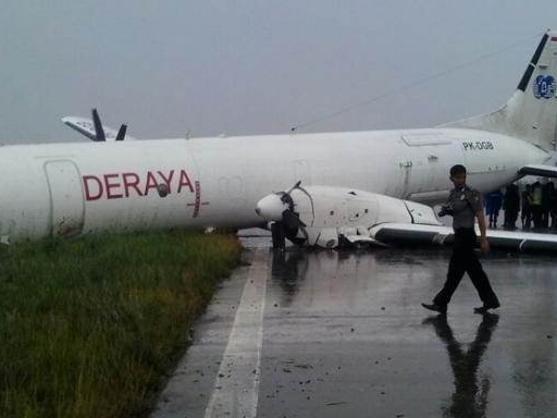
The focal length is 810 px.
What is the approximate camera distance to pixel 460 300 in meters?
10.0

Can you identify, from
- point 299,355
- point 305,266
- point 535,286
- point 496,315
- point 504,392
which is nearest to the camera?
point 504,392

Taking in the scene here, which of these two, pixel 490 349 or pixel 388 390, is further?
pixel 490 349

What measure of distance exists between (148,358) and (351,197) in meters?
11.9

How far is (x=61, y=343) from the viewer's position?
21.5 feet

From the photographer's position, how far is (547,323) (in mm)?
8351

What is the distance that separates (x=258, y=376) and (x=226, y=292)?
15.2ft

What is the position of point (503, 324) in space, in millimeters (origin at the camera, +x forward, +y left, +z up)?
(8363, -2309, -1191)

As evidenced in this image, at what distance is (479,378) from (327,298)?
412 centimetres

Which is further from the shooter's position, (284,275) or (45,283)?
(284,275)

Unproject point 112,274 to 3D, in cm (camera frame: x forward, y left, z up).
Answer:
(1042, 213, -85)

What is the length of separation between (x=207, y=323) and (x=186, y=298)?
3.07ft

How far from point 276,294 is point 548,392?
521 cm

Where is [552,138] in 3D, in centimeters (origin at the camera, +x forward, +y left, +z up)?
(2632, -885, 227)

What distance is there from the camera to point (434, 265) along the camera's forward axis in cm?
1409

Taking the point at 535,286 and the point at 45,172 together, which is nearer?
the point at 535,286

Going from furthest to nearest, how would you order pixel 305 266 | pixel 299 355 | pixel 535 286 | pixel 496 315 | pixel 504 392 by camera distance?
1. pixel 305 266
2. pixel 535 286
3. pixel 496 315
4. pixel 299 355
5. pixel 504 392

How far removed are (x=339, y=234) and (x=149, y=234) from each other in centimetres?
416

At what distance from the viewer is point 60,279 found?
33.0 feet

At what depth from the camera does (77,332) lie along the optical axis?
279 inches

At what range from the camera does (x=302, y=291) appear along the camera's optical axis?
431 inches

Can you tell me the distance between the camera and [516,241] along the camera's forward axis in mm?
15561

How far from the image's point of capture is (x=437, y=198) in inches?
886
